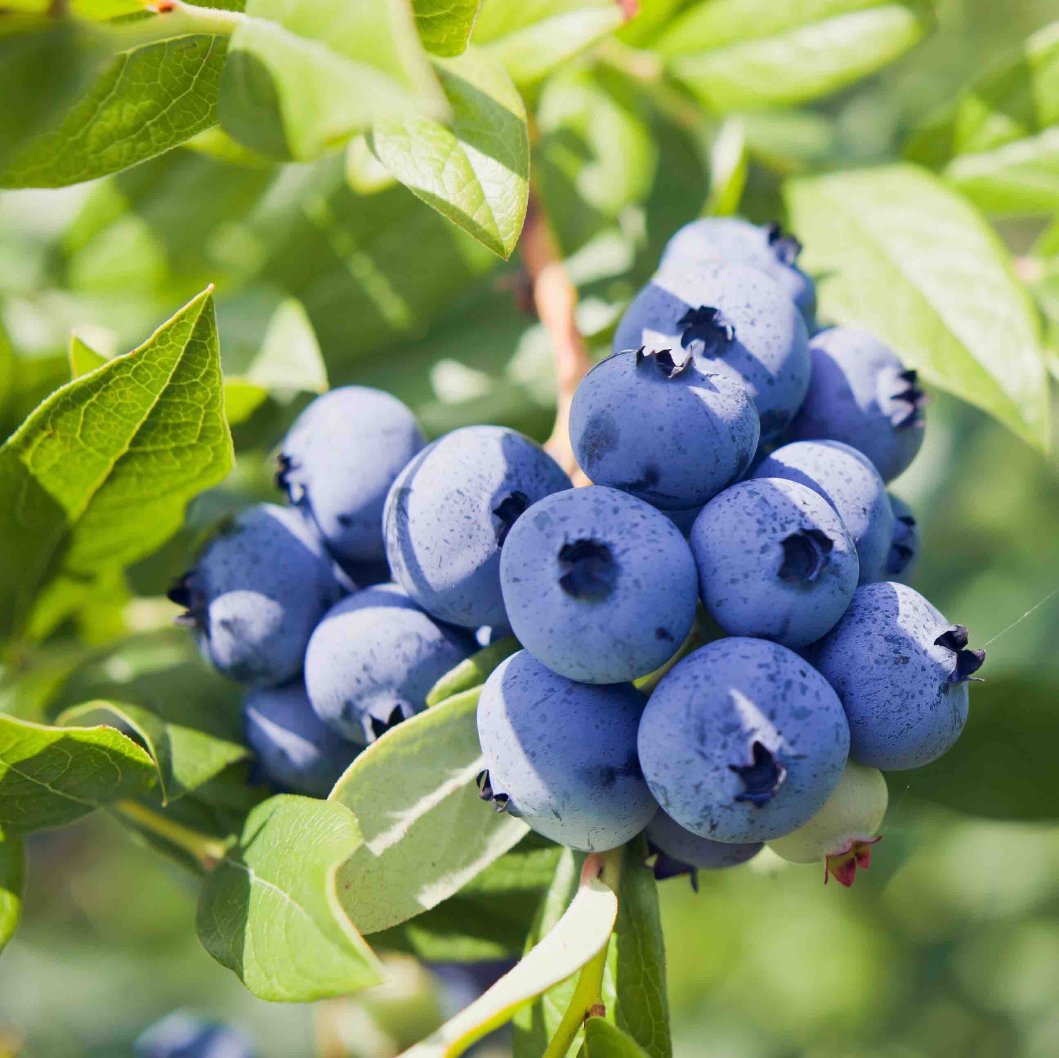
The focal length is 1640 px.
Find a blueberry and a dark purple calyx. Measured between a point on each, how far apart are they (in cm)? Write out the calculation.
Blueberry: at (742, 740), depth ≈ 12.0 cm
Dark purple calyx: at (759, 776), depth ≈ 12.0 cm
Gap in the image plane ≈ 0.3 cm
Depth gap = 12.0 - 12.0 = 0.0 cm
Total distance = sqrt(gap in the image plane^2 + depth gap^2) = sqrt(0.3^2 + 0.0^2) = 0.3 cm
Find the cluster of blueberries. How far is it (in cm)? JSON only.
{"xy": [623, 580], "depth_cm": 12.1}
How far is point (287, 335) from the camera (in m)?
0.175
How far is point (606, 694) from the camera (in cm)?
12.8
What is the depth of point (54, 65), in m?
0.105
